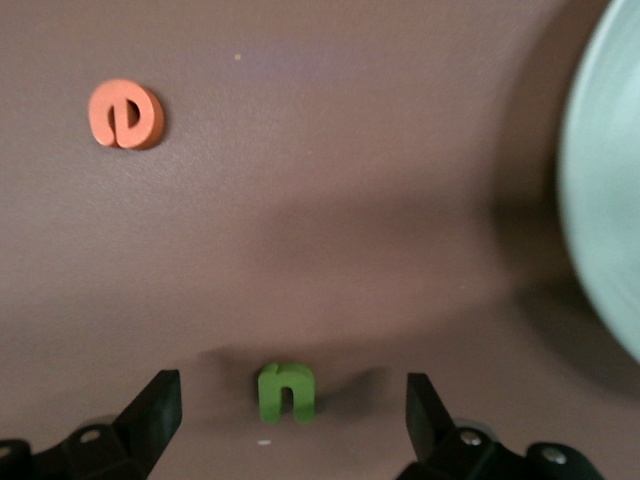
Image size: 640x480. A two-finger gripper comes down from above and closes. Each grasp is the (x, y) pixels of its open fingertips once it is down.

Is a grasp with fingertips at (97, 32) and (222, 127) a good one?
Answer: No

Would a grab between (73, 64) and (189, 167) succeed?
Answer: Yes

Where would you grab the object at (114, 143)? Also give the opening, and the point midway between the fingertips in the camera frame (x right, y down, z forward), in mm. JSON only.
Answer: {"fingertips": [[117, 175], [146, 58]], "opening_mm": 47, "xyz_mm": [-75, -49, 152]}

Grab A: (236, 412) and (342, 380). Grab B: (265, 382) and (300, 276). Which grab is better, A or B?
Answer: A

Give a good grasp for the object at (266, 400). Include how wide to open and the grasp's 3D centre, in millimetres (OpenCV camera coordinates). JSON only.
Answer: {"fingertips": [[236, 390], [341, 392]], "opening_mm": 46, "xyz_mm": [-15, 65, 166]}

